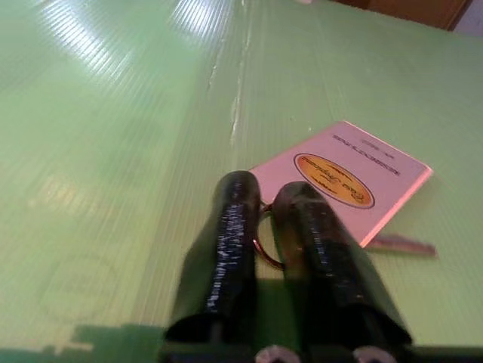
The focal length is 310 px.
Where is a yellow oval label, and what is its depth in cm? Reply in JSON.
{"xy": [322, 173], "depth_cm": 13.1}
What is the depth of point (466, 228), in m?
0.127
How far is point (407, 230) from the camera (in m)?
0.120
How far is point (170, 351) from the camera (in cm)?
5.4
